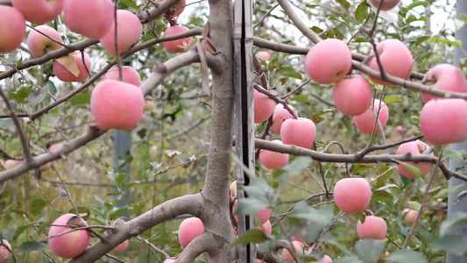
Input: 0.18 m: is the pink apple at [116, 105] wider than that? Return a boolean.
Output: false
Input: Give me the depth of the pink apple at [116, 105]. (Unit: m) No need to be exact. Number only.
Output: 1.2
